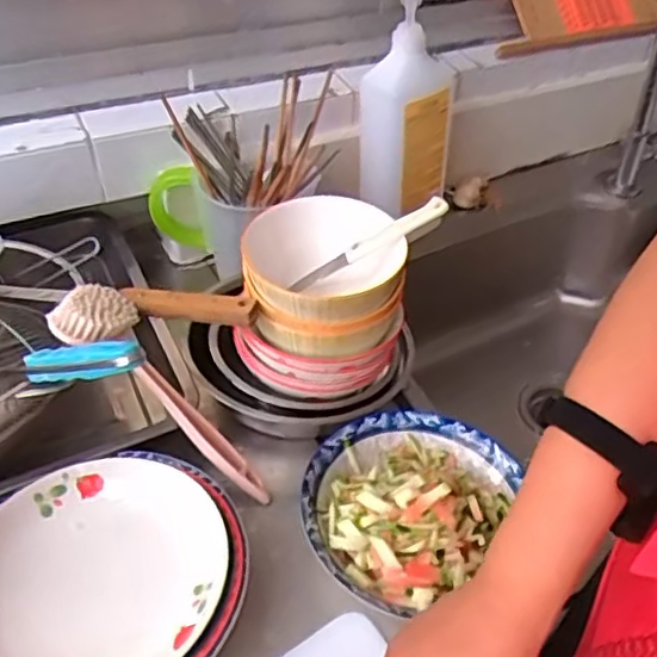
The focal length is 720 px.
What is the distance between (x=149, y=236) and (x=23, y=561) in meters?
0.47

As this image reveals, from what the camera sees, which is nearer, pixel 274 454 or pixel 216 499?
pixel 216 499

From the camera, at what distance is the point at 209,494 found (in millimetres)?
594

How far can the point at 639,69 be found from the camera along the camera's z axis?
1.03 metres

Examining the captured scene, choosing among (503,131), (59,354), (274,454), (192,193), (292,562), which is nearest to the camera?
(59,354)

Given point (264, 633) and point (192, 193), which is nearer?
point (264, 633)

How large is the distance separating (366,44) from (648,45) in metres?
0.44

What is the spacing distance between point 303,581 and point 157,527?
4.93 inches

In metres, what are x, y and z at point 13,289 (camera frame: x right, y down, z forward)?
(-0.283, -0.036, 0.680)

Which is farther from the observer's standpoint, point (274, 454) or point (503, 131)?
point (503, 131)

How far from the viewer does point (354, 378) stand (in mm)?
670

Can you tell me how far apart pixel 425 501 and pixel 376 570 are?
6.3 cm

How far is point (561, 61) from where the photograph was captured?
97.4 centimetres

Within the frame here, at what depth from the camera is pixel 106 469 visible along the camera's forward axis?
614 millimetres

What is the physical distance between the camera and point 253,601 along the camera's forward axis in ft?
1.91

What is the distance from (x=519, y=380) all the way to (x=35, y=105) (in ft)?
2.42

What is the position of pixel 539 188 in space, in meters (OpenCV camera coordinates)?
(0.307, -0.202, 1.019)

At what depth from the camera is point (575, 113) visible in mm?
1026

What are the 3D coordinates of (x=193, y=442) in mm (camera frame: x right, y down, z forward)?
(-118, 101, 651)

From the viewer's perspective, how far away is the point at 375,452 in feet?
2.13

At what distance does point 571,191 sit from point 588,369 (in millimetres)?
661

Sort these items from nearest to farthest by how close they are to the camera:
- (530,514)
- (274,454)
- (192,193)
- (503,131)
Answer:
(530,514), (274,454), (192,193), (503,131)

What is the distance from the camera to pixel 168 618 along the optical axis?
1.791 ft
